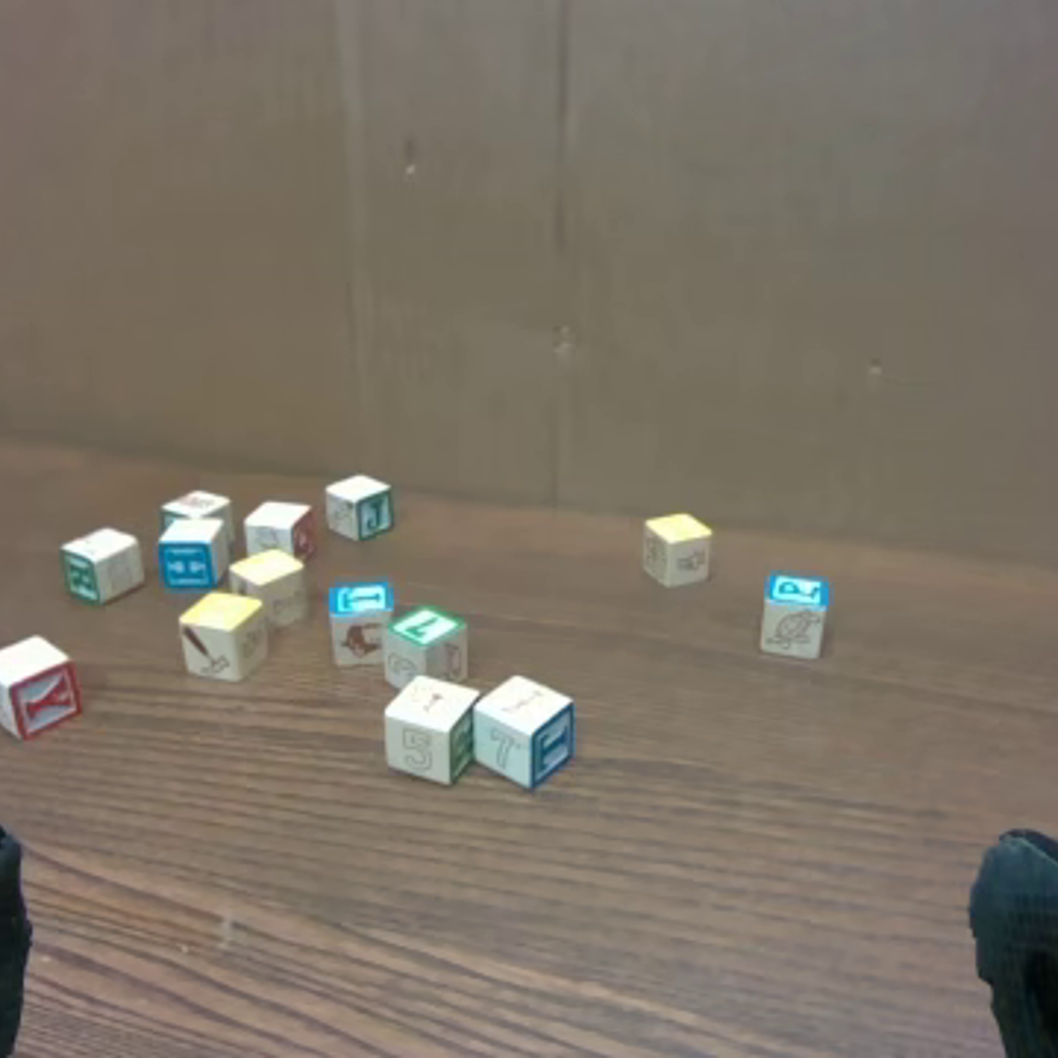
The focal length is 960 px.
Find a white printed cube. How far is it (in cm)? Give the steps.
Location: (427, 715)
Edges: (424, 778), (434, 679)
Size in pixels = √((434 - 424)² + (778 - 679)²) = 100 px
Actual size ≈ 4.1 cm
Depth = focal length · actual size / size in pixels = 960 · 4.1 / 100 = 39.4 cm
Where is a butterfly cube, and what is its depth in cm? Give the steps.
Location: (30, 677)
Edges: (11, 648), (50, 726)
Size in pixels = √((50 - 11)² + (726 - 648)²) = 87 px
Actual size ≈ 4.0 cm
Depth = focal length · actual size / size in pixels = 960 · 4.0 / 87 = 44.1 cm
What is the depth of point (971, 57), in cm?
49.1
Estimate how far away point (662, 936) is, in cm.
32.5
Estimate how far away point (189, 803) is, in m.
0.39
